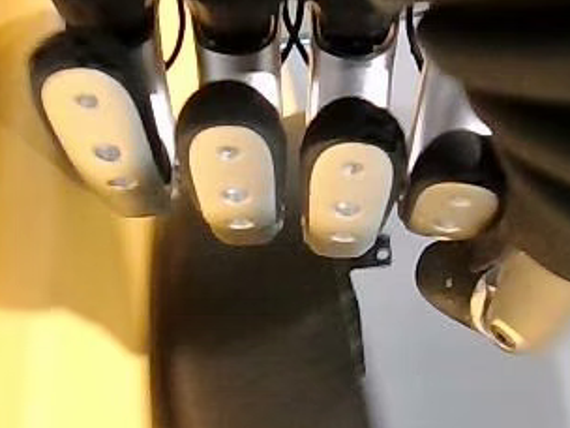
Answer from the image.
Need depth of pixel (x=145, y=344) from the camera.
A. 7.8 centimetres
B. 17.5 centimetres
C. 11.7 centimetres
C
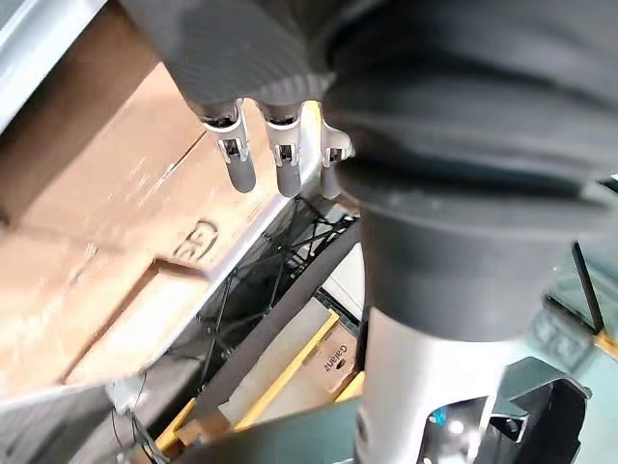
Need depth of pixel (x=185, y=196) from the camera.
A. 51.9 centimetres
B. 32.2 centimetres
B
